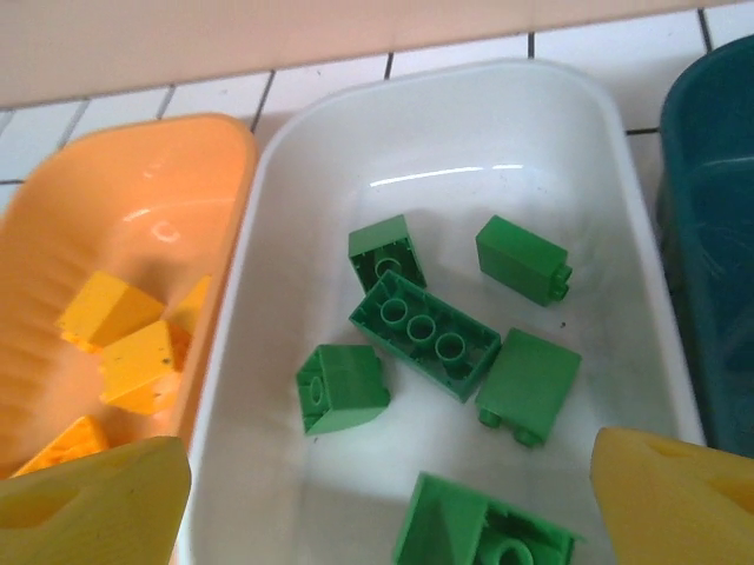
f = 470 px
> If the photo were rotated a quarter turn clockwise, would the white tub at (613, 131) end up nearer the bottom or top? Format: JSON
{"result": "bottom"}
> Poking the orange tub at (143, 154) so it moves away from the image's vertical centre line: left or right side? Format: JSON
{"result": "right"}
